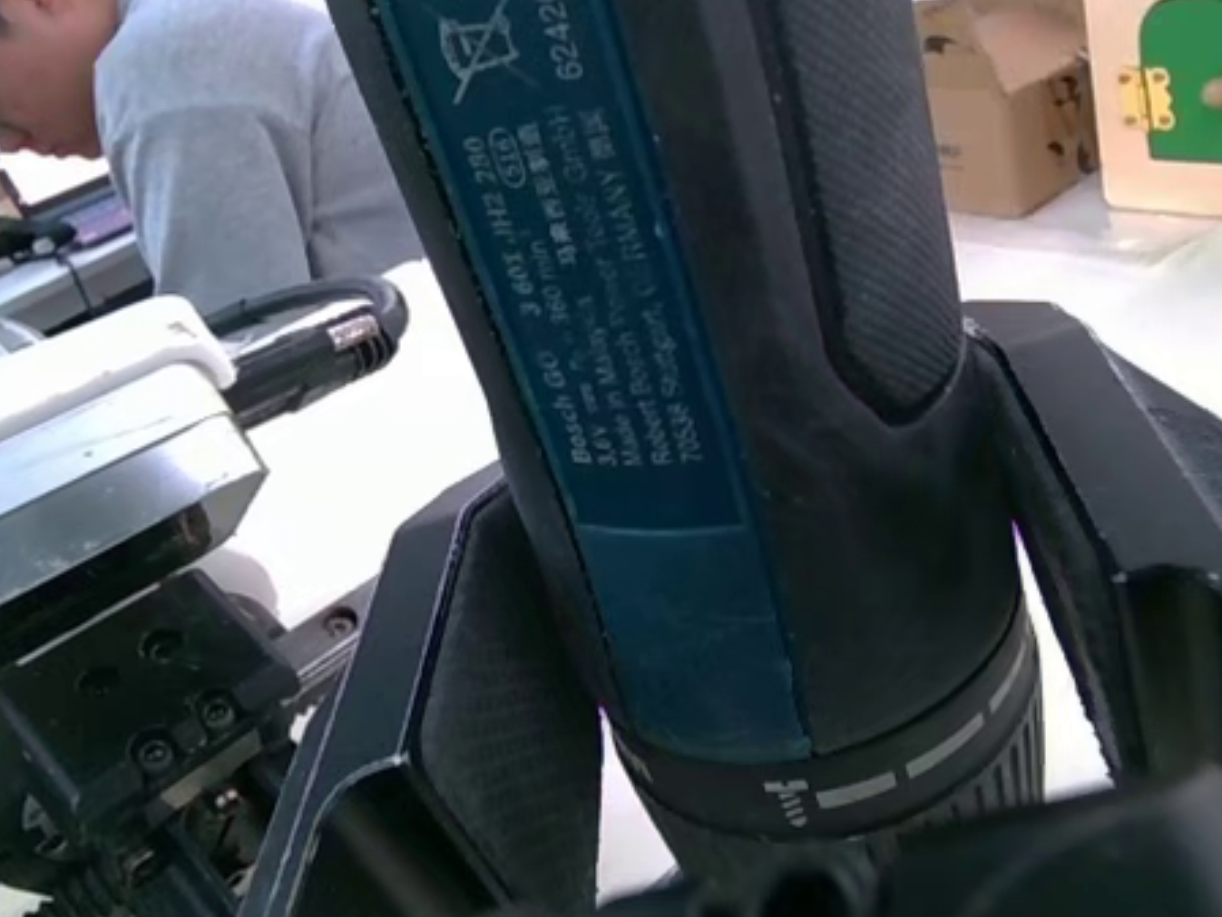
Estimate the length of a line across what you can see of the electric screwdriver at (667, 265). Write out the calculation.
Real size: about 3.1 cm
Edge pixels: (452, 307), (944, 212)
Size in pixels = sqrt((944 - 452)^2 + (307 - 212)^2) = 501 px
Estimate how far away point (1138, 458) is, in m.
0.063
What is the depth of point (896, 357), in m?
0.066
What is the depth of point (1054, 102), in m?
0.462
